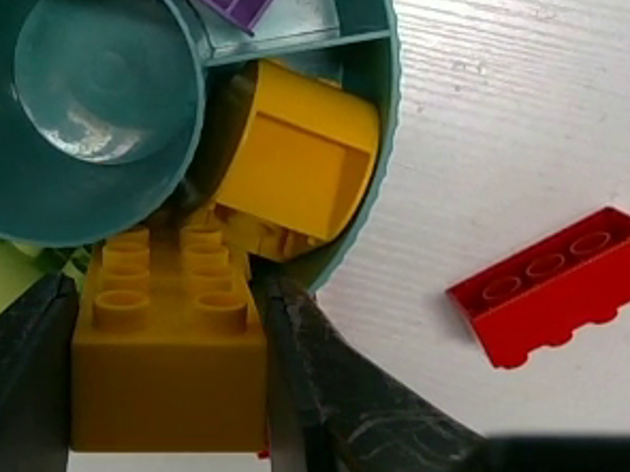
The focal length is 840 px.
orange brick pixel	(171, 347)
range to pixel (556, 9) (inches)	11.2
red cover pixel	red cover not found
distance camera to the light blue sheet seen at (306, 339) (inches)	not in the image
